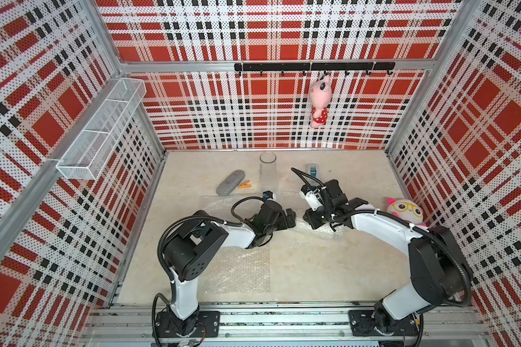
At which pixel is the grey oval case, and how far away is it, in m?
(230, 182), 1.074 m
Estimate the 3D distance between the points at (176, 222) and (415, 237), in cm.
48.5
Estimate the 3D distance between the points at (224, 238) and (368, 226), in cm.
34.8
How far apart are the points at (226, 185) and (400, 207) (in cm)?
71.1
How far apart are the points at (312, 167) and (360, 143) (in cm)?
33.9
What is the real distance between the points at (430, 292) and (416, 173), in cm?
74.1
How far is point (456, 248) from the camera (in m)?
0.469
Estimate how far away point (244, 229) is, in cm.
67.0
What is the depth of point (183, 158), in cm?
123.1
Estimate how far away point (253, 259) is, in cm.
88.1
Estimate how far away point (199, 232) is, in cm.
56.1
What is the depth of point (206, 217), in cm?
54.8
